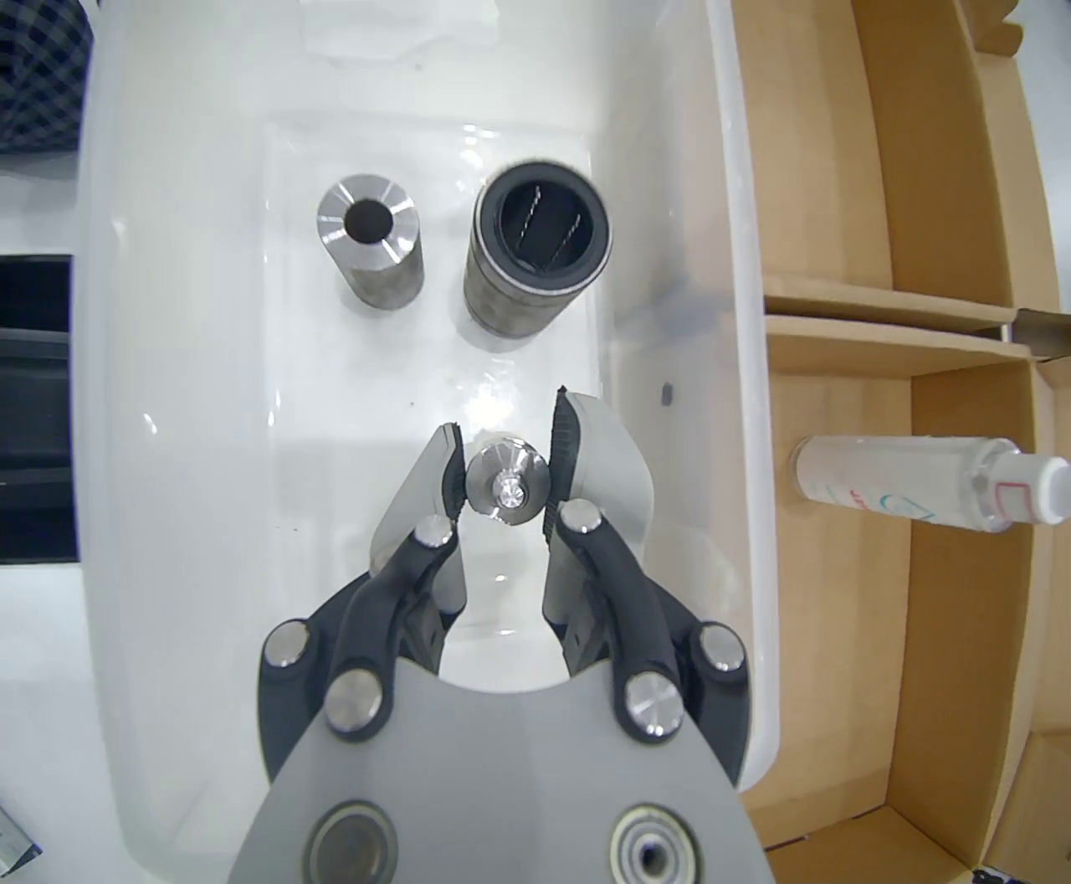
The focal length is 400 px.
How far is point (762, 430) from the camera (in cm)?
12.4
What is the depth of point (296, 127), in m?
0.189
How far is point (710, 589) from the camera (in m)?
0.146
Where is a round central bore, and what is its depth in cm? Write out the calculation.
Location: (368, 225)
Edges: (343, 221), (393, 221)
Apparent size = 393 - 343 = 50 px
Physical size: about 1.9 cm
Distance from the camera = focal length * physical size / apparent size = 400 * 1.9 / 50 = 15.2 cm
